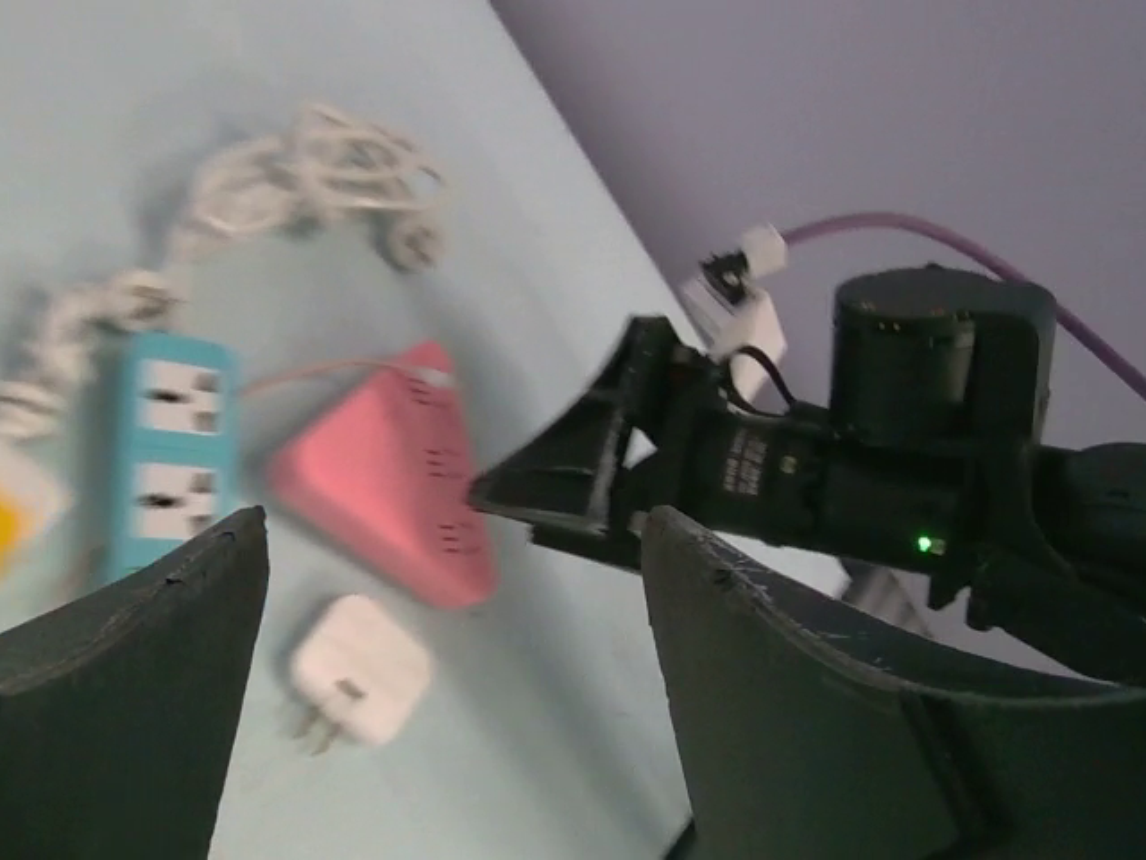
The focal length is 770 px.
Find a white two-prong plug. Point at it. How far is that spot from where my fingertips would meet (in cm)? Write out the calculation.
Where the fingertips would meet: pixel (452, 529), depth: about 14.9 cm
White two-prong plug: pixel (362, 667), depth: about 38.0 cm
Forward = object depth - fingertip depth = 38.0 - 14.9 = 23.1 cm
Right of the fingertips: about -4.7 cm
Down from the fingertips: about 9.8 cm
Straight-line distance = sqrt(forward^2 + right^2 + down^2) = sqrt(23.1^2 + (-4.7)^2 + 9.8^2) = 25.5 cm
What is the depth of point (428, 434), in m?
0.425
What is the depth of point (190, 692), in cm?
10.4
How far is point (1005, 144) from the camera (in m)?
0.492
